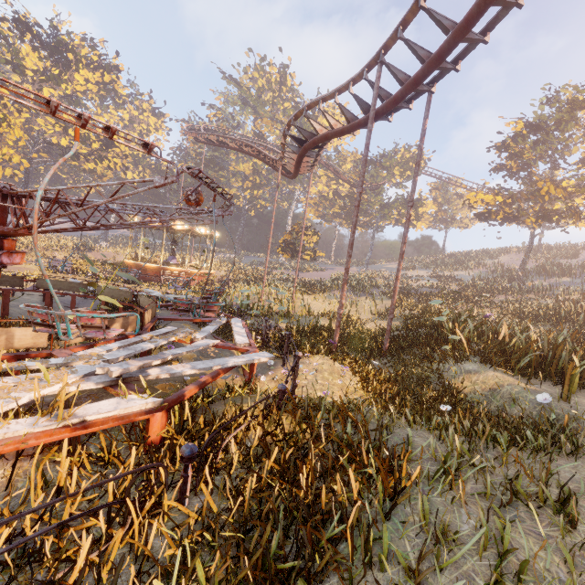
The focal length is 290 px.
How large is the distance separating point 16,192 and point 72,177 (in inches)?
2720

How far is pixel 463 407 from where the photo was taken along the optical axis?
7094mm

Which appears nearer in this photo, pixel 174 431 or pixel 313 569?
pixel 313 569

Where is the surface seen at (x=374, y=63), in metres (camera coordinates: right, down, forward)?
(2.66, -7.45, 9.52)

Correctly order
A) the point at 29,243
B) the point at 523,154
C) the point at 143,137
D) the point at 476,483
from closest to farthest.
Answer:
the point at 476,483
the point at 523,154
the point at 29,243
the point at 143,137

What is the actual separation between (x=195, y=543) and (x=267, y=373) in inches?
237

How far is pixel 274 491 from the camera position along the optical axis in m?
2.64

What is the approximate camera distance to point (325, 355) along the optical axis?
930cm

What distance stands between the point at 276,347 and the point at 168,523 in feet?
26.3

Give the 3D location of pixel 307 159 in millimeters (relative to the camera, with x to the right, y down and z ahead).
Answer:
(848, -7481, 16453)

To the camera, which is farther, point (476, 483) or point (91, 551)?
point (476, 483)

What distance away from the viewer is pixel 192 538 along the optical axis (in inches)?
89.7

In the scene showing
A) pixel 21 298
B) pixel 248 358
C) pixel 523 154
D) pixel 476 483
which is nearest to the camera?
pixel 476 483

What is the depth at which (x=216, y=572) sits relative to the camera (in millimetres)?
1889

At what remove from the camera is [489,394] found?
7156 mm

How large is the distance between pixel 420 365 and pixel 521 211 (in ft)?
70.4

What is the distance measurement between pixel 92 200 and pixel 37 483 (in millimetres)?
5891

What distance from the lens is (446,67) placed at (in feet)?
28.5

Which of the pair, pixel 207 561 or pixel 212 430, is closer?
pixel 207 561

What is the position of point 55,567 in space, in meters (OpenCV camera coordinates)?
(-1.82, 2.10, 2.24)

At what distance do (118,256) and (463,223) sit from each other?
57.1m

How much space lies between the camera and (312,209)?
194ft

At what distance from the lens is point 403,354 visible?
9.89 metres
